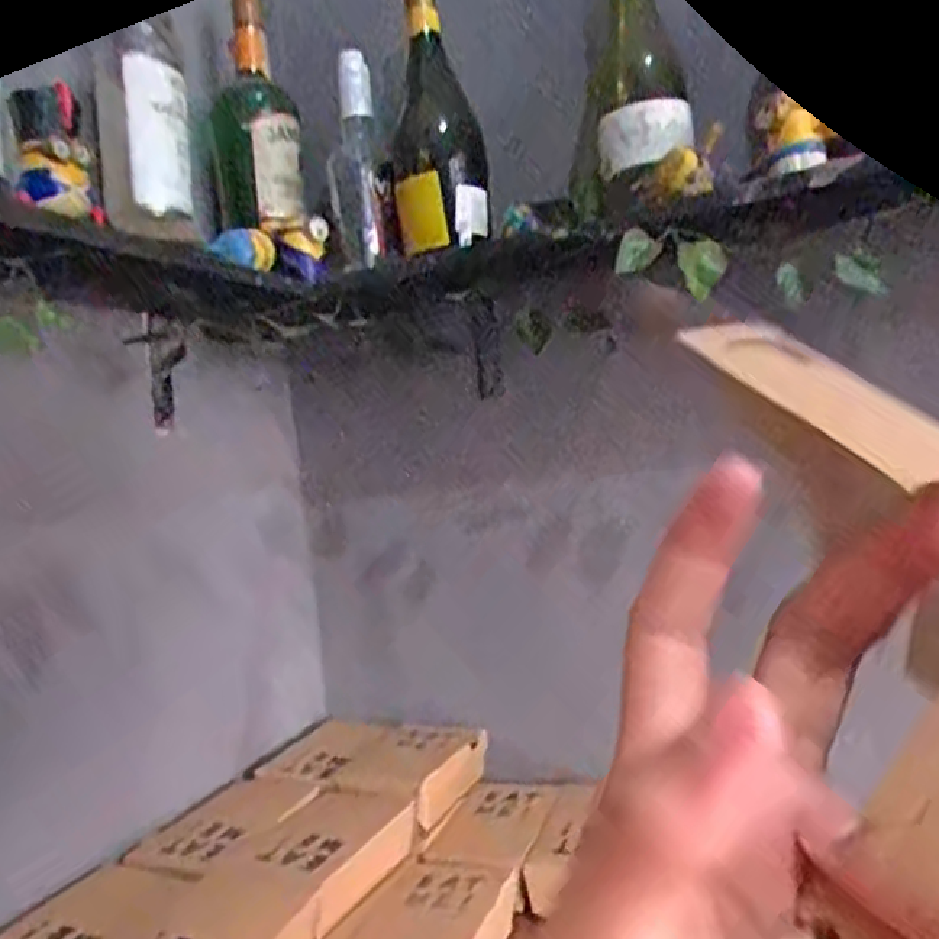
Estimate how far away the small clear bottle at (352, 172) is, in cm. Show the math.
Opposite edges: (344, 49), (361, 267)
Real span: about 20.0 cm
Apparent span = sqrt((361 - 344)^2 + (267 - 49)^2) = 219 px
Focal length: about 870 px
Depth = focal length * real span / apparent span = 870 * 20.0 / 219 = 79.5 cm
